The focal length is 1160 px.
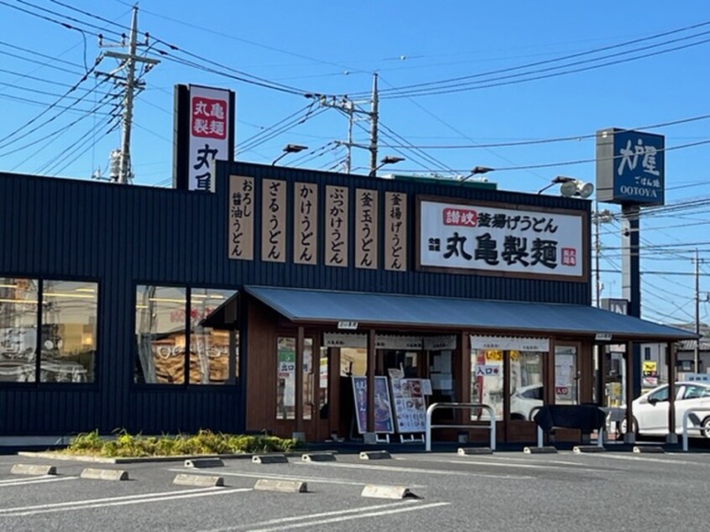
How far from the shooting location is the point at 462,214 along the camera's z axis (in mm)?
25062

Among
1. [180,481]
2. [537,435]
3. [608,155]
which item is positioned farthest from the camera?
[608,155]

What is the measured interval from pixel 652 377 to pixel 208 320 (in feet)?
150

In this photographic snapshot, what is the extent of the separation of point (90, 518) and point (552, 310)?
1728 centimetres

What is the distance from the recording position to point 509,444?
24.0 m

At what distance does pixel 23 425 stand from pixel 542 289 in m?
12.0

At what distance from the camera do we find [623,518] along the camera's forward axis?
33.6 feet

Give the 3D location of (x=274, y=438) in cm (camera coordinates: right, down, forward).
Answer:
(-131, 278, 1869)

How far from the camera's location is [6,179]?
20.4m

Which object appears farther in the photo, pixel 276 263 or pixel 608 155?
pixel 608 155

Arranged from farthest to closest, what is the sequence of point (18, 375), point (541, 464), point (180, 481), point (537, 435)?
point (537, 435), point (18, 375), point (541, 464), point (180, 481)

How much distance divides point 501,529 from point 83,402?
1282 centimetres

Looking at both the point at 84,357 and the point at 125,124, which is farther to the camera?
the point at 125,124

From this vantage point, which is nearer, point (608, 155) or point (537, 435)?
point (537, 435)

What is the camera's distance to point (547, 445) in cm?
2350

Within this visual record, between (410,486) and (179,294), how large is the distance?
9.97m

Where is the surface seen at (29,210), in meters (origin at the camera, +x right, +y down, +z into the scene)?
(-5.77, -0.99, 20.56)

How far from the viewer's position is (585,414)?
2275cm

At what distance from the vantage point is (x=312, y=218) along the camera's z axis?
2319cm

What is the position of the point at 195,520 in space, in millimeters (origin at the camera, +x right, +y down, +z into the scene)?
(-1347, 2146, 9766)

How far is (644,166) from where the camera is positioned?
35.2 m

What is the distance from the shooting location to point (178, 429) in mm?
21328

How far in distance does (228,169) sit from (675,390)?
1142 centimetres
